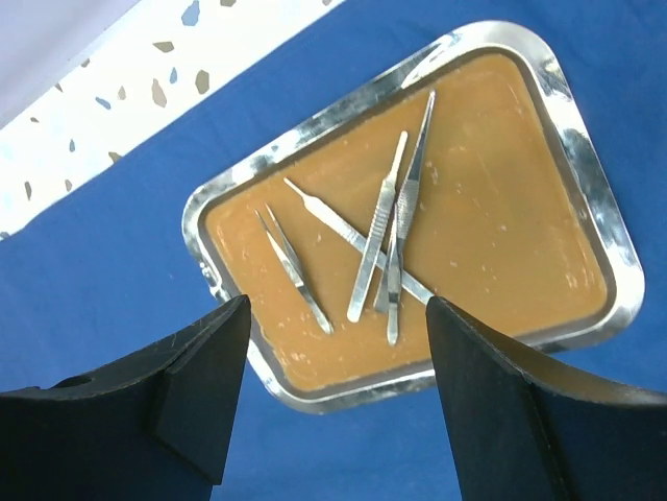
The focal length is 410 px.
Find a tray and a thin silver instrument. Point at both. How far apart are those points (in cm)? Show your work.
Tray: at (487, 37), depth ≈ 20.5 cm
Thin silver instrument: at (388, 188), depth ≈ 24.8 cm
Difference in the image plane ≈ 8.3 cm
Depth difference = 24.8 - 20.5 = 4.3 cm
Straight-line distance = √(difference in the image plane² + depth difference²) = √(8.3² + 4.3²) = 9.3 cm
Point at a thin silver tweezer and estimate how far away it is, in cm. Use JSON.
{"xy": [288, 258], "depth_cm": 28.8}
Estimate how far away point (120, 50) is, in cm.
29.7
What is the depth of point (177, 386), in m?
0.084
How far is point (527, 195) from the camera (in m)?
0.225
